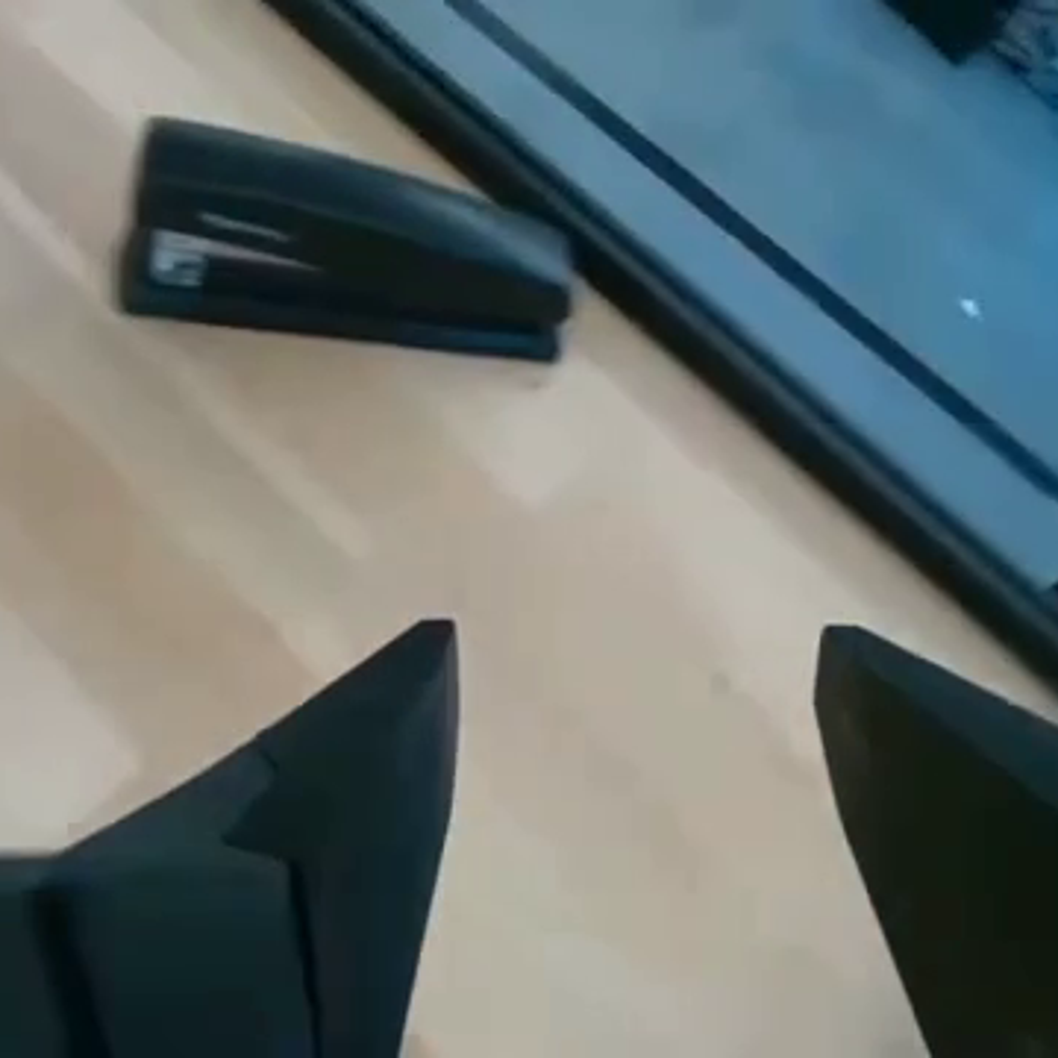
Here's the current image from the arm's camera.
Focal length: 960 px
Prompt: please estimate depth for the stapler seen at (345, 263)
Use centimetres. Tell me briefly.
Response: The stapler seen at (345, 263) sits 31.1 centimetres from the camera.

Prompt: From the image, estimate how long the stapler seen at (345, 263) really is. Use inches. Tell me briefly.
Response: Lengthwise, the stapler seen at (345, 263) comes in at around 5.6 inches.

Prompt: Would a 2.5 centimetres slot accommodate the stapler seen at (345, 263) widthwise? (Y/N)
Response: N

